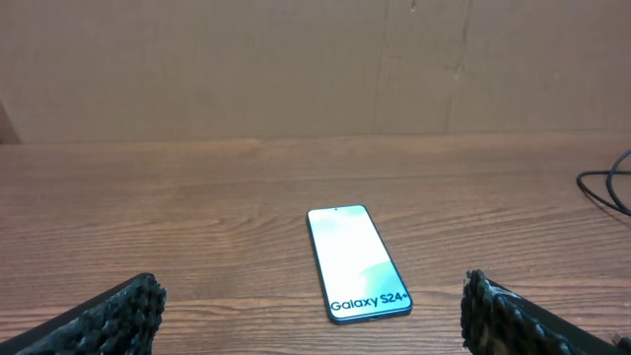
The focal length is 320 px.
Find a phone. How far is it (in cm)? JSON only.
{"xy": [367, 295], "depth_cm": 28.8}
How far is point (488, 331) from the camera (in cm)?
8.5
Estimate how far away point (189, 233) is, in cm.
37.4
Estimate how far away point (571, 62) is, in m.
0.591
